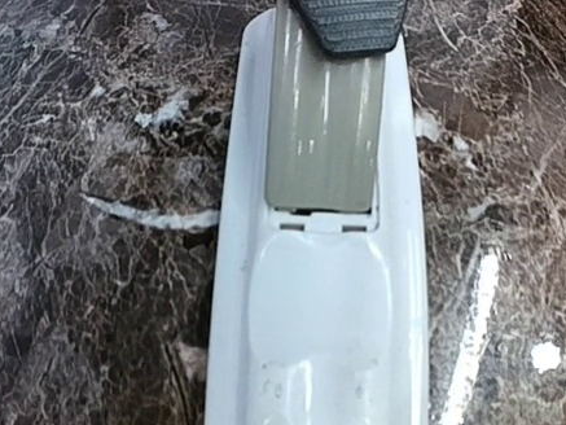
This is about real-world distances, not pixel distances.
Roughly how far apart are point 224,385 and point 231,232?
34 millimetres

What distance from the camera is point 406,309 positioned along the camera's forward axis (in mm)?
88

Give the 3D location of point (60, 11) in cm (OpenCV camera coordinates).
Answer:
(-9.8, -9.0, 16.6)

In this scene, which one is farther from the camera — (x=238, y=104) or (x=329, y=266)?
(x=238, y=104)

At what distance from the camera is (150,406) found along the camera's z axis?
100 millimetres

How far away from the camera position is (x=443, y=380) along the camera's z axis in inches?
3.94

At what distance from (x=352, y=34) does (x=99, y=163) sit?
0.087 m

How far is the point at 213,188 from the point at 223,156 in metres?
0.011

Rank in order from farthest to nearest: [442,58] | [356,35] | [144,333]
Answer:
[442,58] > [144,333] > [356,35]

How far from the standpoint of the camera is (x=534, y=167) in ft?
0.408

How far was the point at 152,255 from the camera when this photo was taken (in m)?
0.117

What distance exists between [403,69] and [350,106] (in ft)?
0.146

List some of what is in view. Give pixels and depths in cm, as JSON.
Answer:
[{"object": "remote", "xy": [316, 328], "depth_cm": 8.6}, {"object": "cover", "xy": [328, 132], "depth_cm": 9.0}]

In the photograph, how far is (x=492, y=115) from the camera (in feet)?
0.436

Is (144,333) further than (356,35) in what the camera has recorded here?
Yes

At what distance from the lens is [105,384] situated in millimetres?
103

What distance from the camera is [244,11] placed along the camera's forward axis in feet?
0.512

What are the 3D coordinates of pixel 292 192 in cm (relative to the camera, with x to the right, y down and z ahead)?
(0.2, -0.4, 9.4)
